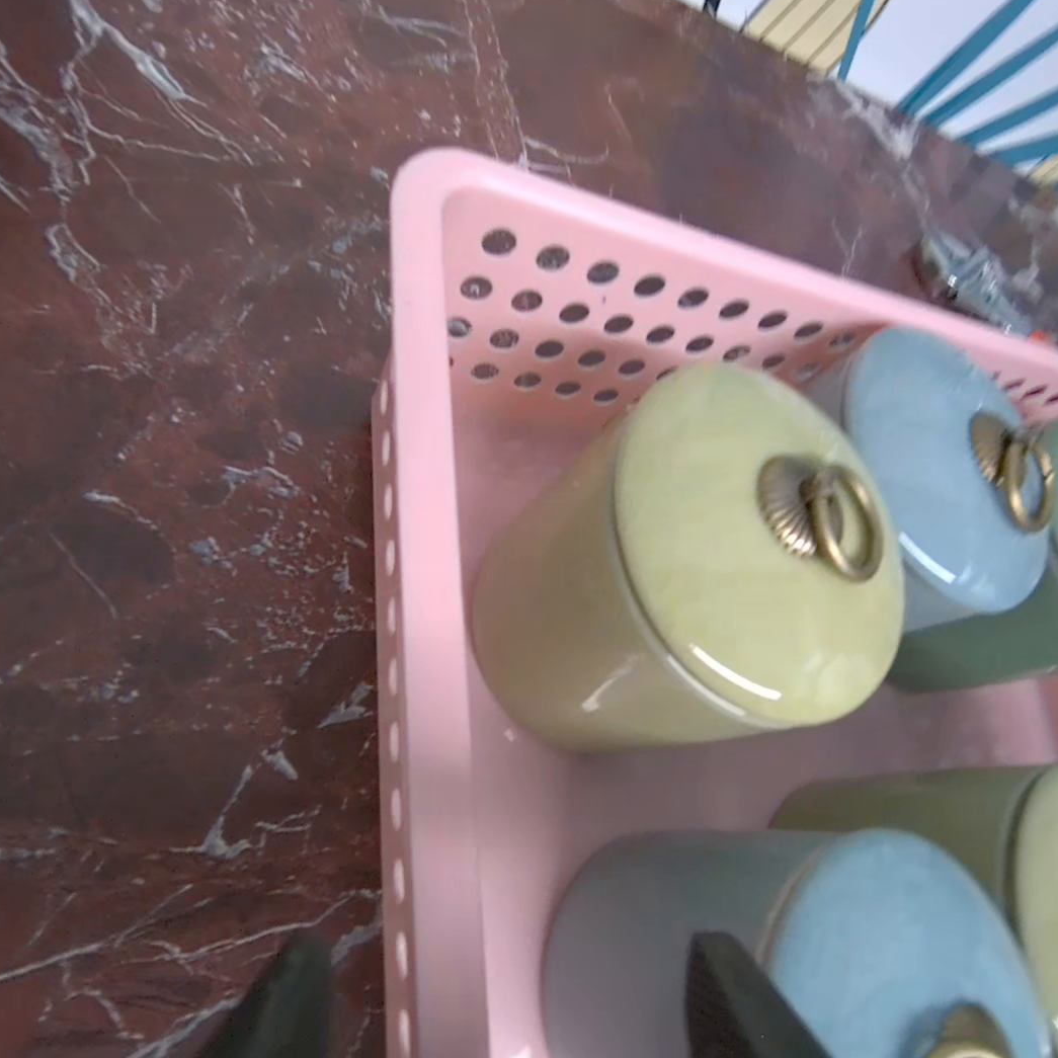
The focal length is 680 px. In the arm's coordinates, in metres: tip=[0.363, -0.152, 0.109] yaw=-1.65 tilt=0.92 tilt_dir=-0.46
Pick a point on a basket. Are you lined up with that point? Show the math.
Basket: pixel (559, 295)
Where the gripper would land, going straight down: (476, 952)
Offset right in the picture ~ 0.030 m
Offset up in the picture ~ 0.144 m
Picture right, in the arm's axes = (cos(yaw), sin(yaw)) = (cos(-1.65), sin(-1.65)) = (-0.079, -0.997)
Picture up, in the arm's axes = (-sin(yaw), cos(yaw)) = (0.997, -0.079)
Move = offset right * picture right + offset up * picture up = 0.030 * (-0.079, -0.997) + 0.144 * (0.997, -0.079) = (0.141, -0.041) m
New position = tip + move = (0.363, -0.152) + (0.141, -0.041) = (0.504, -0.193) m
Distance to move = sqrt(0.141**2 + (-0.041)**2) = 0.147 m
Lined up (within 0.02 m)? 0.147 >= 0.02, so no
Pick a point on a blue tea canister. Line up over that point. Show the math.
Blue tea canister: pixel (965, 476)
Where the gripper would land, going straight down: (476, 952)
Offset right in the picture ~ 0.128 m
Offset up in the picture ~ 0.098 m
Picture right, in the arm's axes = (cos(yaw), sin(yaw)) = (cos(-1.65), sin(-1.65)) = (-0.079, -0.997)
Picture up, in the arm's axes = (-sin(yaw), cos(yaw)) = (0.997, -0.079)
Move = offset right * picture right + offset up * picture up = 0.128 * (-0.079, -0.997) + 0.098 * (0.997, -0.079) = (0.088, -0.135) m
New position = tip + move = (0.363, -0.152) + (0.088, -0.135) = (0.451, -0.287) m
Distance to move = sqrt(0.088**2 + (-0.135)**2) = 0.161 m
Already lined up (within 0.02 m)? 0.161 >= 0.02, so no
